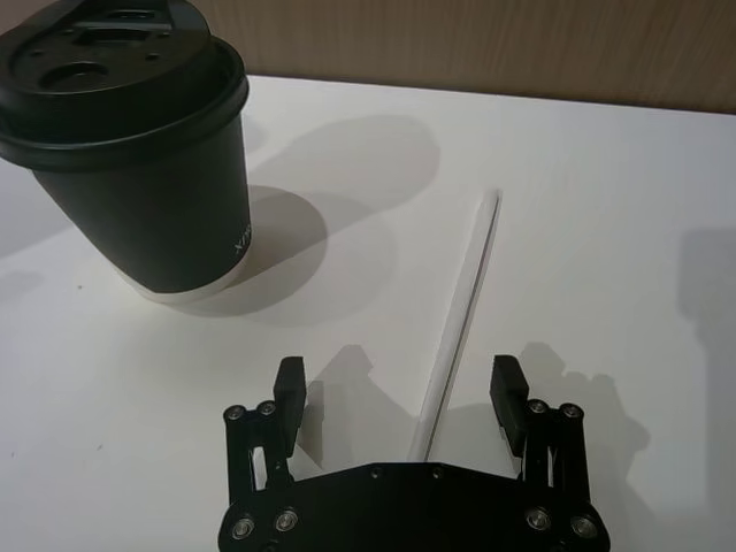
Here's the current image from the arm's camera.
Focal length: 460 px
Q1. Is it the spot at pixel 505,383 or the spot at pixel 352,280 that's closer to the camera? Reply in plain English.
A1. Of the spot at pixel 505,383 and the spot at pixel 352,280, the one in front from the camera's view is the spot at pixel 505,383.

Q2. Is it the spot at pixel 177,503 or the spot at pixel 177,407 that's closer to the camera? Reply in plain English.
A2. Of the spot at pixel 177,503 and the spot at pixel 177,407, the one in front from the camera's view is the spot at pixel 177,503.

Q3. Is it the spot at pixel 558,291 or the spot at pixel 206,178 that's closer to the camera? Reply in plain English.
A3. Of the spot at pixel 558,291 and the spot at pixel 206,178, the one in front from the camera's view is the spot at pixel 206,178.

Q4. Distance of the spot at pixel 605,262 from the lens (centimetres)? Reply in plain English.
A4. The distance between the lens and the spot at pixel 605,262 is 24 centimetres.

